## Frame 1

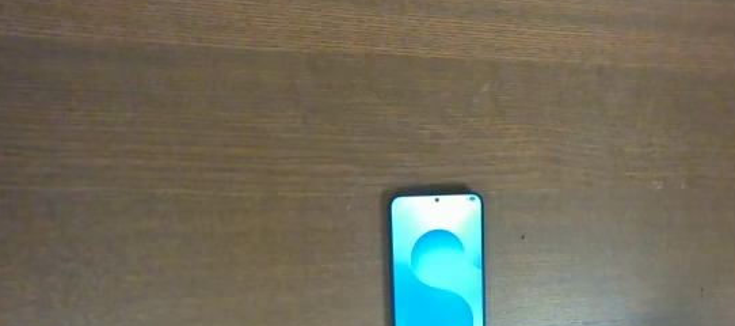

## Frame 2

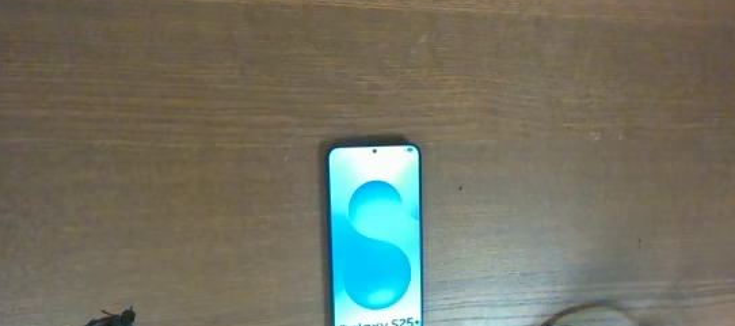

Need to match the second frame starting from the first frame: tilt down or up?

down

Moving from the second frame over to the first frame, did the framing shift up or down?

up

